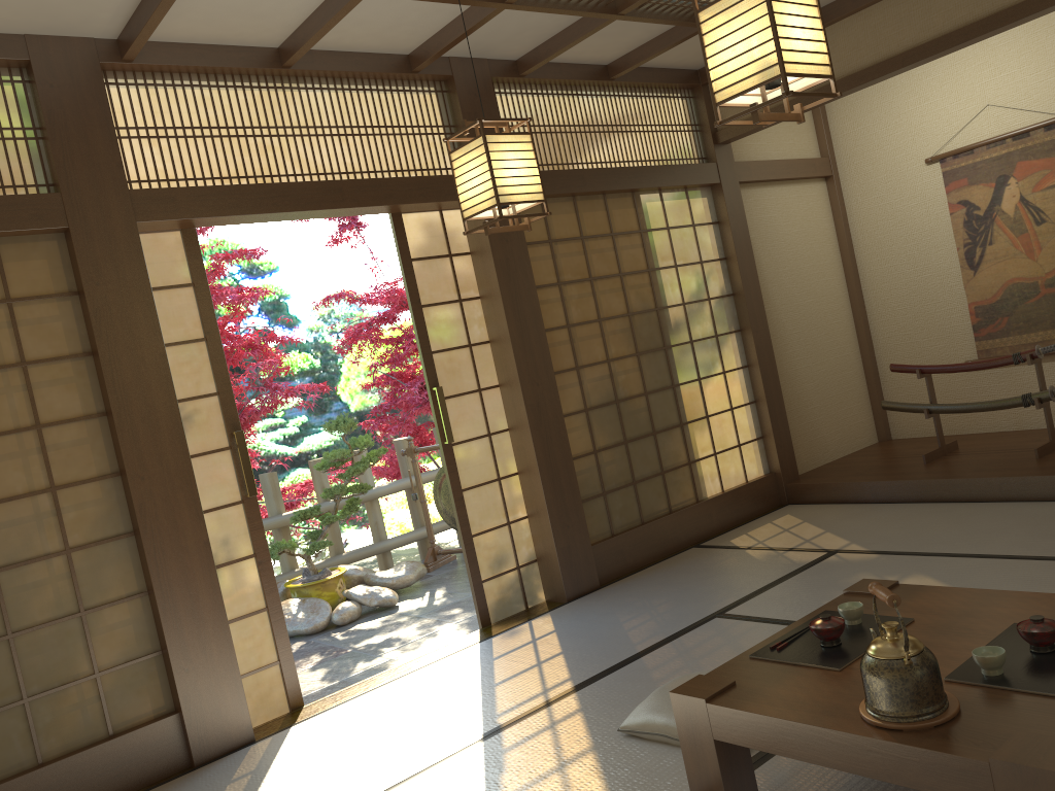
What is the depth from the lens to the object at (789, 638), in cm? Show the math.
Edges: (769, 649), (809, 629)
Real span parallel to the image plane: about 13.4 cm
Span in the image = sqrt((809 - 769)^2 + (649 - 629)^2) = 45 px
Focal length: about 910 px
Depth = focal length * real span / span in the image = 910 * 13.4 / 45 = 271.0 cm
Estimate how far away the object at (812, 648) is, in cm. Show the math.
Edges: (751, 658), (875, 625)
Real span parallel to the image plane: about 37.2 cm
Span in the image = sqrt((875 - 751)^2 + (658 - 625)^2) = 128 px
Depth = focal length * real span / span in the image = 910 * 37.2 / 128 = 264.5 cm
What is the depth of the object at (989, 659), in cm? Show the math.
Edges: (972, 656), (1006, 656)
Real span parallel to the image plane: about 8.2 cm
Span in the image = 1006 - 972 = 34 px
Depth = focal length * real span / span in the image = 910 * 8.2 / 34 = 219.5 cm
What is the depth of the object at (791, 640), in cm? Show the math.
Edges: (772, 650), (809, 629)
Real span parallel to the image plane: about 12.6 cm
Span in the image = sqrt((809 - 772)^2 + (650 - 629)^2) = 43 px
Depth = focal length * real span / span in the image = 910 * 12.6 / 43 = 266.7 cm
